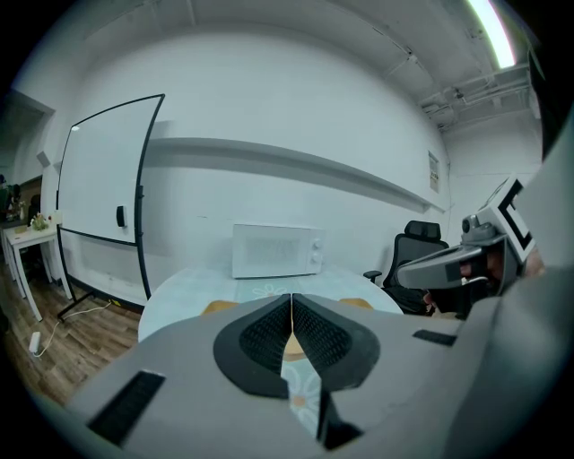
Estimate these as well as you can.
How far into the scene is the white microwave, counting from the camera? (Unit: mm) No need to be exact. Digits only.
591
The white microwave: how long? (Unit: mm) No need to be exact. Digits only.
441
